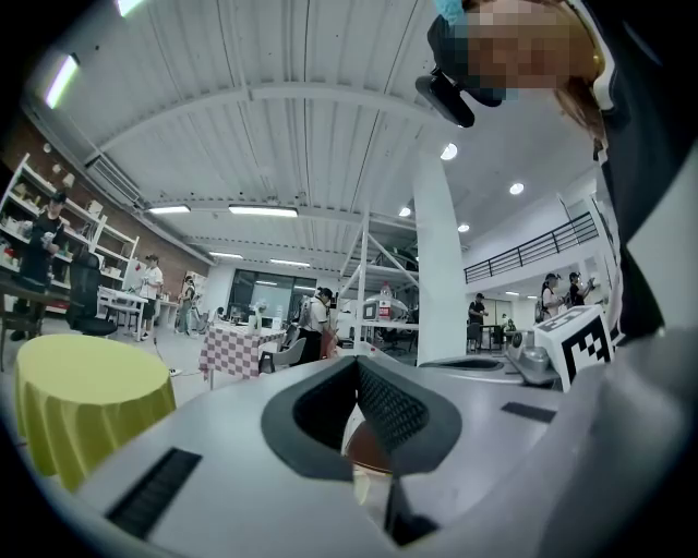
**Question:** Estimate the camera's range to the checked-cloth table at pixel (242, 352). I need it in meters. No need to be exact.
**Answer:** It's roughly 1.33 m from the lens.

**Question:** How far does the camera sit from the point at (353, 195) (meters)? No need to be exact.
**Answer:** 2.46 m or so.

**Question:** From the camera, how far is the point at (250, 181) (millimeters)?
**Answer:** 2146 mm.

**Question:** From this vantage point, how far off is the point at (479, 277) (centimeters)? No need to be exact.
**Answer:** Close to 623 cm.

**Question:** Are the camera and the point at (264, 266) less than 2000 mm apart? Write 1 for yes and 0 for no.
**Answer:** 0

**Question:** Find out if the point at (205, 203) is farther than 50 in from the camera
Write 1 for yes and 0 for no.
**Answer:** 1

